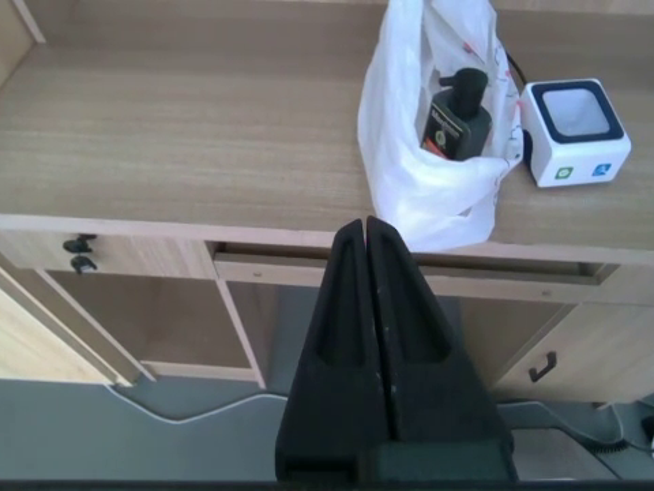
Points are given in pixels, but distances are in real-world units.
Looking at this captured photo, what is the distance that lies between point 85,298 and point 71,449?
468mm

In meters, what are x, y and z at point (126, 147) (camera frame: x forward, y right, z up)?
(0.568, -0.252, 0.121)

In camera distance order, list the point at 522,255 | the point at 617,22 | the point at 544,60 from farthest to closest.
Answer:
the point at 617,22
the point at 544,60
the point at 522,255

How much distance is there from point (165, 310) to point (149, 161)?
2.012 feet

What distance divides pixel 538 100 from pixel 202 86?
1.438 ft

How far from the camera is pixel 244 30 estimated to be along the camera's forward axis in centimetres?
73.0

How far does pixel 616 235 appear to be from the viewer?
0.510m

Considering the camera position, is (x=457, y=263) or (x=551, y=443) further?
(x=551, y=443)

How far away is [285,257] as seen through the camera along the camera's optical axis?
59.6 cm

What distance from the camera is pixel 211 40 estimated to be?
28.02 inches

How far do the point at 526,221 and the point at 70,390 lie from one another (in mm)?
1102

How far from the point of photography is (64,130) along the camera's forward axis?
584mm

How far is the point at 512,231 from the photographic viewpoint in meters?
0.507

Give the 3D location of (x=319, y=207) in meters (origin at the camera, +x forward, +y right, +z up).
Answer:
(0.518, -0.009, 0.042)

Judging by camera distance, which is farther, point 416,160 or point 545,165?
point 545,165

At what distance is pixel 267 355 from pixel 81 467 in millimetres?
477

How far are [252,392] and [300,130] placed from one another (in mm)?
734

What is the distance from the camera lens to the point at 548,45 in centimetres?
71.9

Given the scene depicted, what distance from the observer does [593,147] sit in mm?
510

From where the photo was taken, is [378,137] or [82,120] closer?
[378,137]

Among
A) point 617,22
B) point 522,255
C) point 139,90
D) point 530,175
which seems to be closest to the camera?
point 522,255

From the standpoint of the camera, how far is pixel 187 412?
107.2cm

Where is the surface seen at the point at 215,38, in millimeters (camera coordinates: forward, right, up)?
(715, -174, 322)
